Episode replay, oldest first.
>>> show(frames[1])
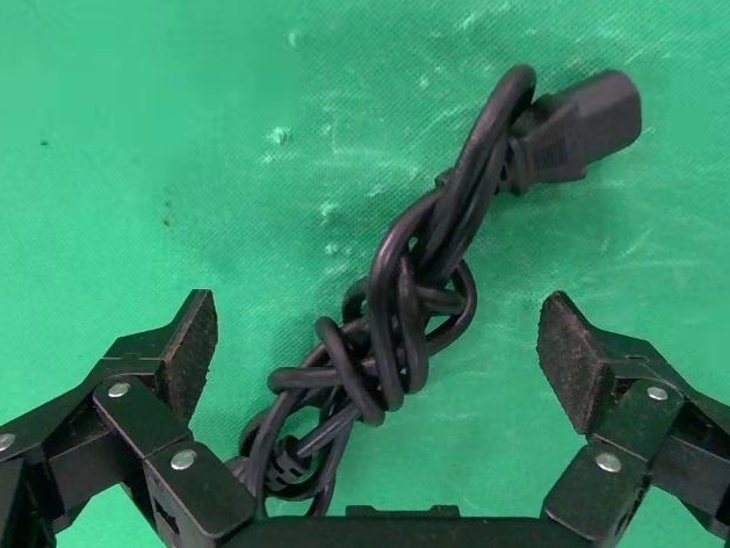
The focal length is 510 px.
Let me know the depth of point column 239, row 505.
around 0.076 m
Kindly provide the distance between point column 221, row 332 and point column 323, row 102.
around 0.083 m
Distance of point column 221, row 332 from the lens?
around 0.171 m
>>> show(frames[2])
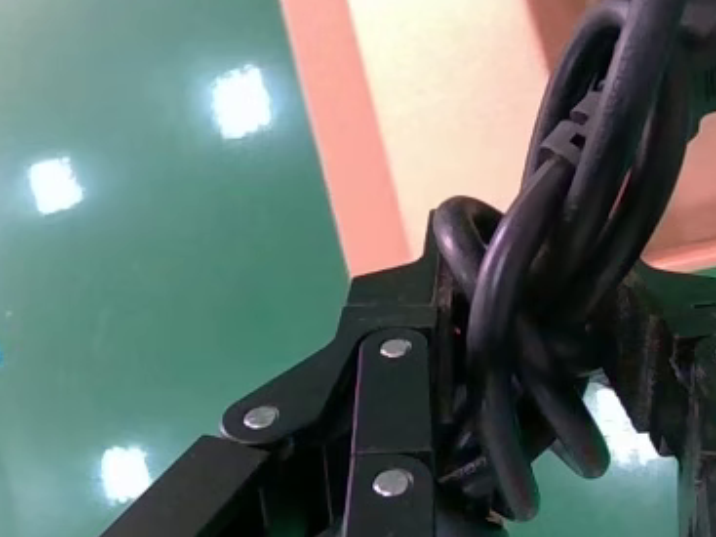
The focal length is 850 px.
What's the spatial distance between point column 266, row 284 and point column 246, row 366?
around 0.074 m
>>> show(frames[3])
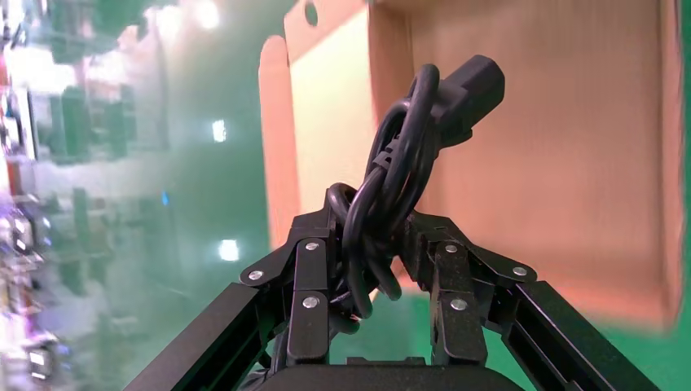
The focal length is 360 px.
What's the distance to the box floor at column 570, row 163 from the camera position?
around 0.245 m
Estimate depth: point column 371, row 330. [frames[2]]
around 0.131 m
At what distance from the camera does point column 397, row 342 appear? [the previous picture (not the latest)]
around 0.124 m
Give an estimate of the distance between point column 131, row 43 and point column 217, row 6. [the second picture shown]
around 0.099 m
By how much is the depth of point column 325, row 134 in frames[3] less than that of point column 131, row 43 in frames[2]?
0.290 m
